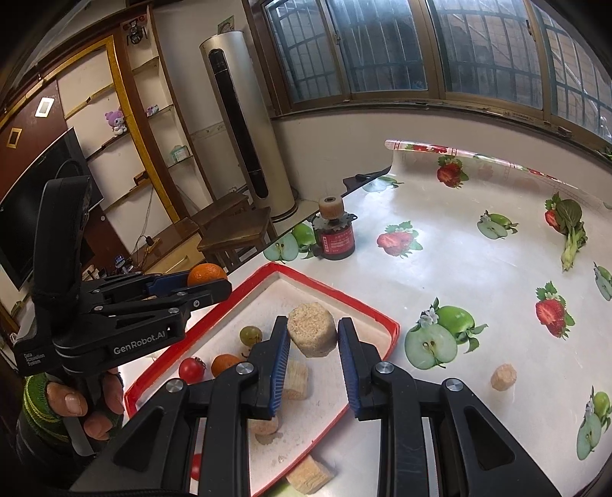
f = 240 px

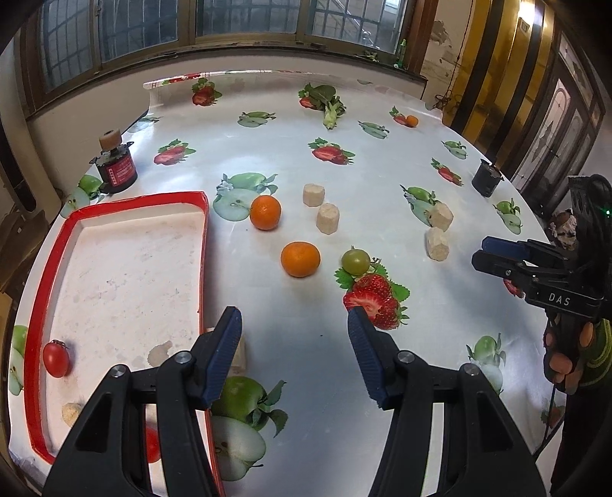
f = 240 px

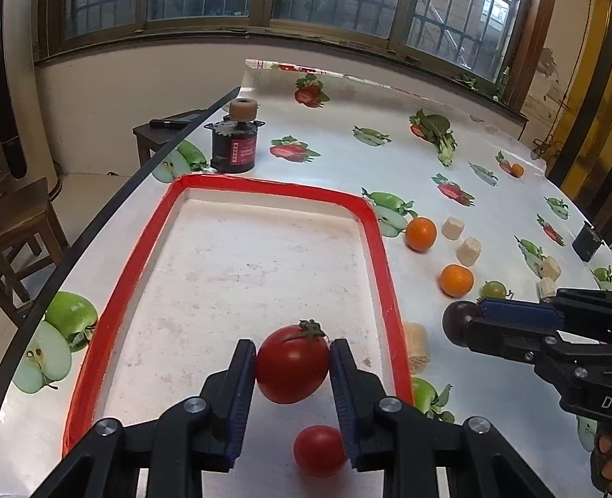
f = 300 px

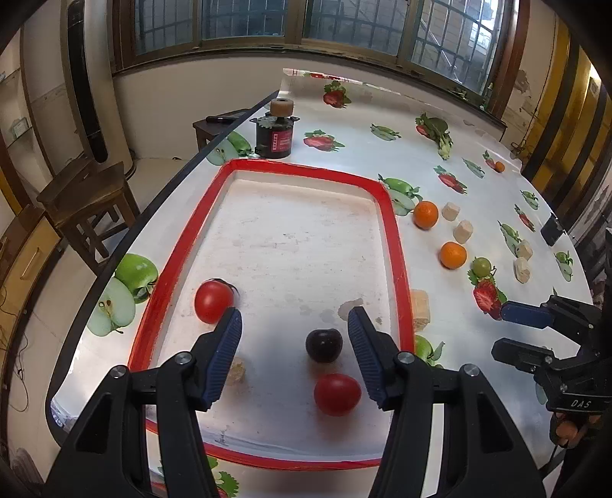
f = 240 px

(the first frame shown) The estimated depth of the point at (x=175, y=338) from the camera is 10.9 cm.
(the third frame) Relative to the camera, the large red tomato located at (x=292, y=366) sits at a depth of 10.6 cm.
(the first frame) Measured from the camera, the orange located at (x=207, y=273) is 18.7 cm away.
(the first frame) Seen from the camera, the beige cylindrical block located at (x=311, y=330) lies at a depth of 11.1 cm.
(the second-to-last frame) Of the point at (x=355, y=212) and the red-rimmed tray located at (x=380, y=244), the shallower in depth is the red-rimmed tray located at (x=380, y=244).
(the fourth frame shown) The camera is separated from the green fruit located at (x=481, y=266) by 23.1 cm.
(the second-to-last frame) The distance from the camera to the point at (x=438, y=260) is 31.8 cm.
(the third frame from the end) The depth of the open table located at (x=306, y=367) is 17.4 cm.
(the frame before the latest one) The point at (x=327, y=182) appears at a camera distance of 38.9 cm.
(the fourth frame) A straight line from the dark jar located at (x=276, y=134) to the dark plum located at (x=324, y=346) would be 29.0 cm long.
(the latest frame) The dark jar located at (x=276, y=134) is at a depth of 31.6 cm.
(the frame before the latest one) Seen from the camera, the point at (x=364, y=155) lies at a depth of 47.8 cm.
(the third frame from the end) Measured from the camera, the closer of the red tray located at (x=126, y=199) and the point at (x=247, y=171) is the red tray located at (x=126, y=199).
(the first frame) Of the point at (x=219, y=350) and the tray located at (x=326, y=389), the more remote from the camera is the point at (x=219, y=350).
